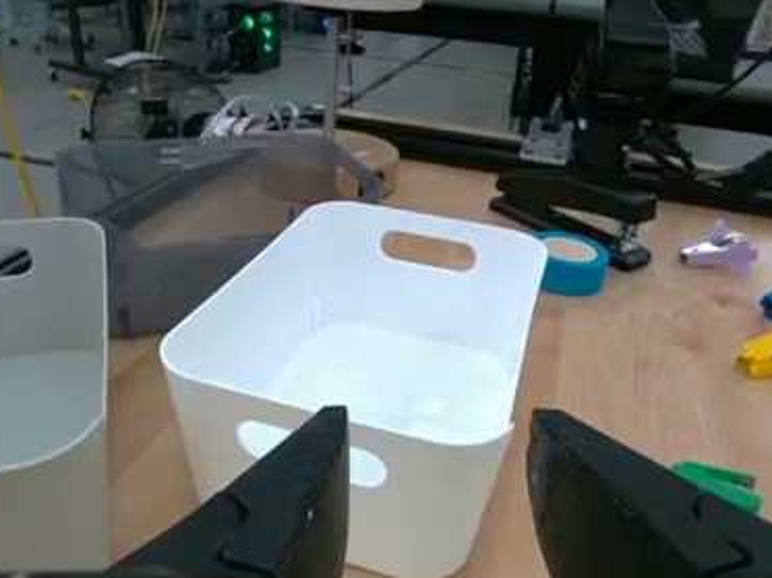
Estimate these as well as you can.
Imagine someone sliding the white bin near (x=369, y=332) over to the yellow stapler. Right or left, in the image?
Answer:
right
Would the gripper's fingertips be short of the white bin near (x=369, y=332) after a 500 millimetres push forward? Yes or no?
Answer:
no
